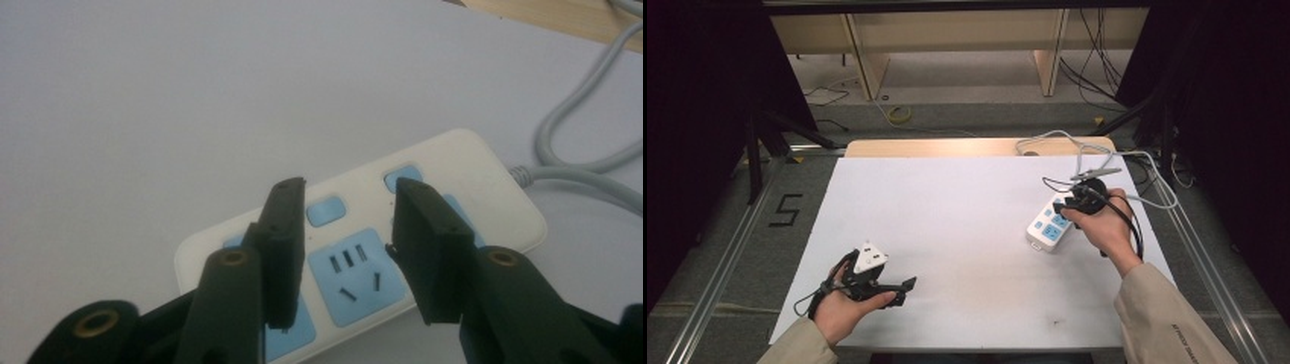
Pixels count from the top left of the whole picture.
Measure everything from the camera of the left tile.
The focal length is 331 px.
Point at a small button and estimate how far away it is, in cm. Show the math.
Location: (324, 210)
Edges: (320, 200), (331, 222)
Apparent size = sqrt((331 - 320)**2 + (222 - 200)**2) = 25 px
True size ~ 1.2 cm
Depth = focal length * true size / apparent size = 331 * 1.2 / 25 = 15.9 cm
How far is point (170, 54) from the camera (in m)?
0.254
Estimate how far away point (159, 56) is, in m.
0.253
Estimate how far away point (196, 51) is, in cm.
25.5
